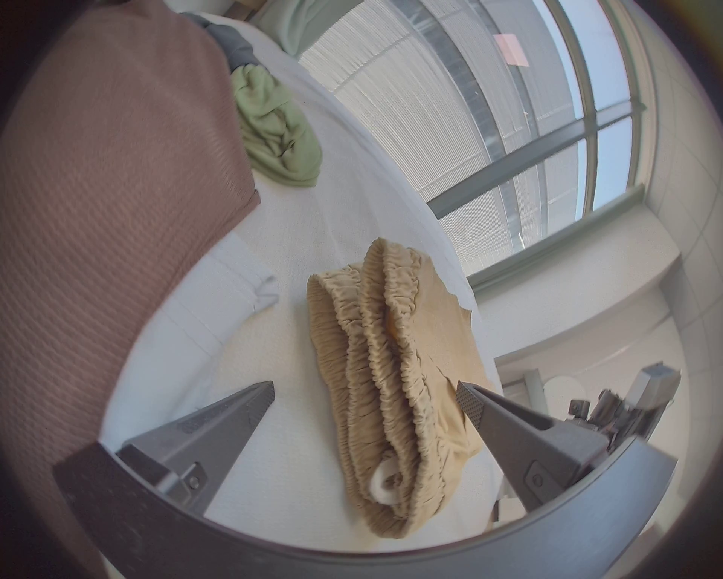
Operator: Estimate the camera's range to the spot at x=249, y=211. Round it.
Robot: Roughly 10 cm.
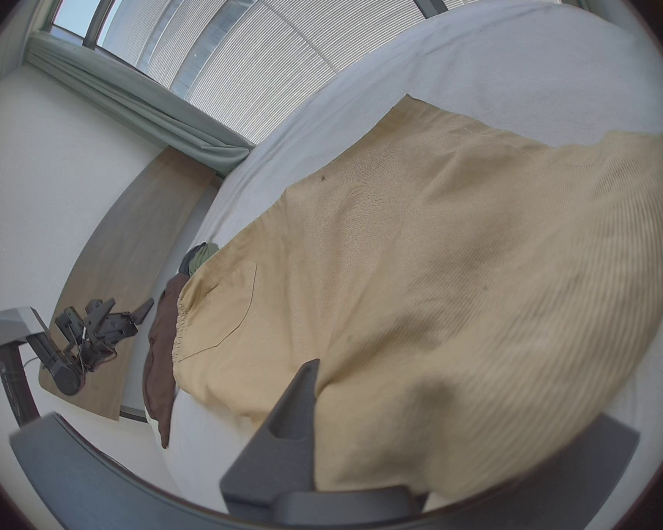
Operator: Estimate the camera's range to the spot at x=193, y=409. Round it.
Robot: Roughly 22 cm.
